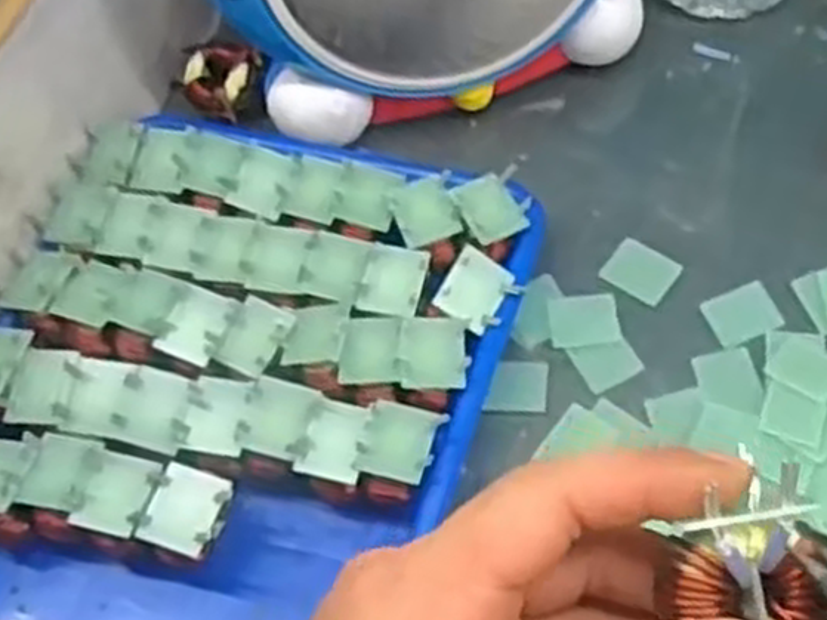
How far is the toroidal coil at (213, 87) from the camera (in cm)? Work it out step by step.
Endpoints: (174, 83), (262, 83)
Physical span ≈ 5.1 cm
Span in the image = 262 - 174 = 88 px
Focal length ≈ 1150 px
Distance = focal length · physical span / span in the image = 1150 · 5.1 / 88 = 66.6 cm
